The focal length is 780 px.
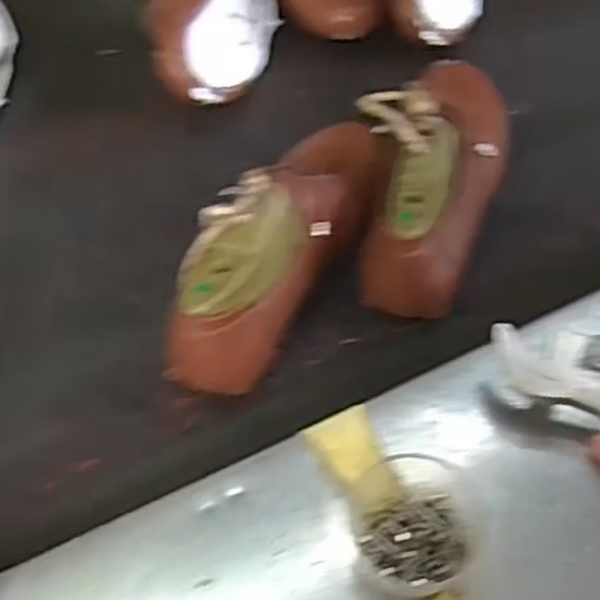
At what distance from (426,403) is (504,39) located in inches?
15.82

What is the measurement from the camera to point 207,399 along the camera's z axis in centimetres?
49.7

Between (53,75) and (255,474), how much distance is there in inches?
17.69

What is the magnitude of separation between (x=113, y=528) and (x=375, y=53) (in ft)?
1.597

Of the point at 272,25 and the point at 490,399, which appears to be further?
the point at 272,25

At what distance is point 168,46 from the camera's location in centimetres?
62.9

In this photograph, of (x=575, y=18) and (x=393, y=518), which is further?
(x=575, y=18)

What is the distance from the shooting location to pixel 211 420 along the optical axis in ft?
1.602

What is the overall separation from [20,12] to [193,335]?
17.77 inches

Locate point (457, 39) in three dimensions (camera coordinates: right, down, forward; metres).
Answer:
(0.141, -0.231, 0.697)

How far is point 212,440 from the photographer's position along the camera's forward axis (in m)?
0.480

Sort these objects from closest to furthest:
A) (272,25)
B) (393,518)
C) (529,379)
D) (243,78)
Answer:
(393,518) → (529,379) → (243,78) → (272,25)

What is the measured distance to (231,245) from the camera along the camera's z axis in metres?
0.473

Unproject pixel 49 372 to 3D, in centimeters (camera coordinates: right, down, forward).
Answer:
(-16.2, 4.7, 51.8)

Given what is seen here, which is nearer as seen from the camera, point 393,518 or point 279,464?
point 393,518

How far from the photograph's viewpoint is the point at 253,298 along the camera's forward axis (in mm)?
464

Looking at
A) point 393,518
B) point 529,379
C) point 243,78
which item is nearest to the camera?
point 393,518

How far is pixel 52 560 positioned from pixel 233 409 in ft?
0.470

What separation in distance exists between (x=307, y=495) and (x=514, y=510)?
0.109 metres

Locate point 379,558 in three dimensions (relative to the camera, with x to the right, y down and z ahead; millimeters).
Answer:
(37, 121, 358)

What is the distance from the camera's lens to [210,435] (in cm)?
48.1

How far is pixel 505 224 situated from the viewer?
0.593m

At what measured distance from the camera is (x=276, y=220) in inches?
18.84
